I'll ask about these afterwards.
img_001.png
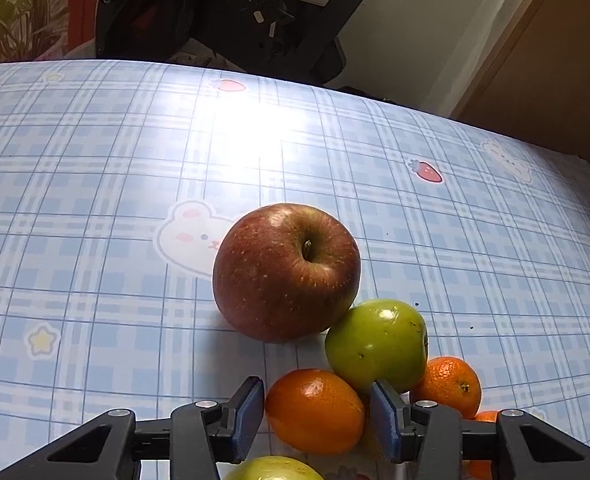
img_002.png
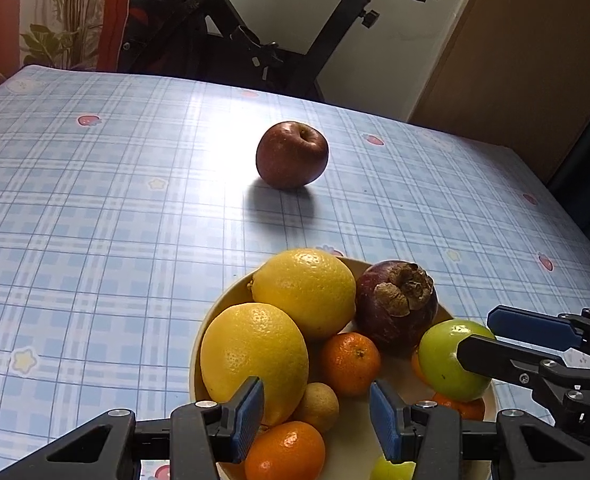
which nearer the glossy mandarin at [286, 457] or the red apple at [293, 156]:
the glossy mandarin
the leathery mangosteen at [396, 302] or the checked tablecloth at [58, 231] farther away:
the checked tablecloth
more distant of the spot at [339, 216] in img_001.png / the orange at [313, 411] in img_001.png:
the spot at [339, 216] in img_001.png
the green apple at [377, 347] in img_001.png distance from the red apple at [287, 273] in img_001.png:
50mm
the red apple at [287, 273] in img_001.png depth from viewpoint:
152mm
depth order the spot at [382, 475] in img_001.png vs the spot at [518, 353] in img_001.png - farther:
the spot at [518, 353] in img_001.png
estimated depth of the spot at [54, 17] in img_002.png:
738mm
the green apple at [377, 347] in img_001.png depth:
160mm
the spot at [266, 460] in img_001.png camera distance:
129mm
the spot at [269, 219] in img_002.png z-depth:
338mm
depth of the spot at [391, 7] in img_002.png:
1130mm
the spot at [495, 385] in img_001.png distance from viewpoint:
205mm
